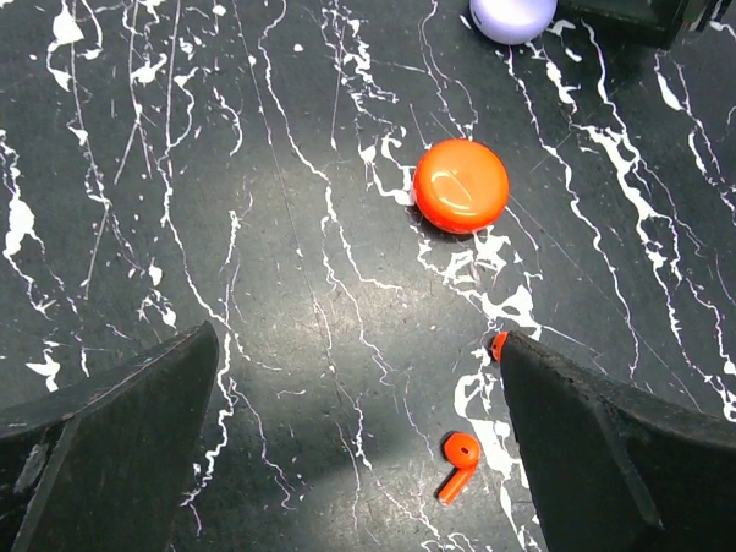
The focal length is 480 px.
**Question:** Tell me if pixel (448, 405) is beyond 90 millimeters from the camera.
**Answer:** yes

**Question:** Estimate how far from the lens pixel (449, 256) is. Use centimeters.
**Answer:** Depth: 25.1 centimeters.

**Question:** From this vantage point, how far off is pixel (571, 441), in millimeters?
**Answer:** 98 millimeters.

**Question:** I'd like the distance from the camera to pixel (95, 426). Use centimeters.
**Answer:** The depth is 8.2 centimeters.

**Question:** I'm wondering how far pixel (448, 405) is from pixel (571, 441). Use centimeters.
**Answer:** Around 13.8 centimeters.

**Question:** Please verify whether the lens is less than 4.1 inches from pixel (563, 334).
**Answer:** no

